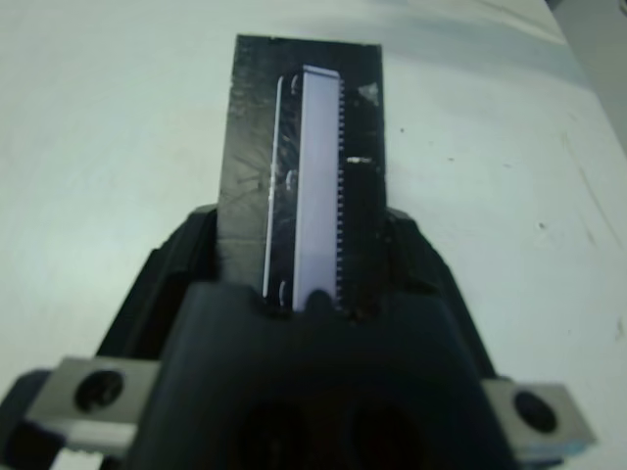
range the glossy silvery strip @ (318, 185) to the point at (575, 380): 147 mm.
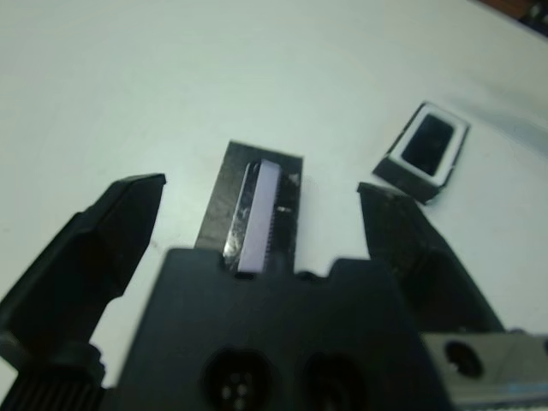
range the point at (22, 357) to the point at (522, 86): 564 mm.
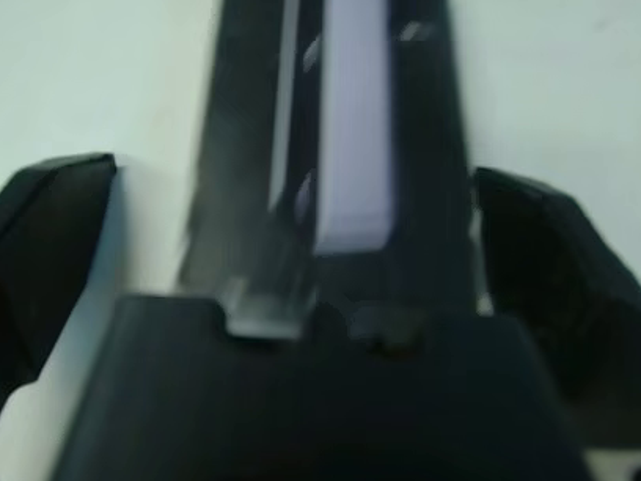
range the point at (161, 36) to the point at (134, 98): 22 mm.
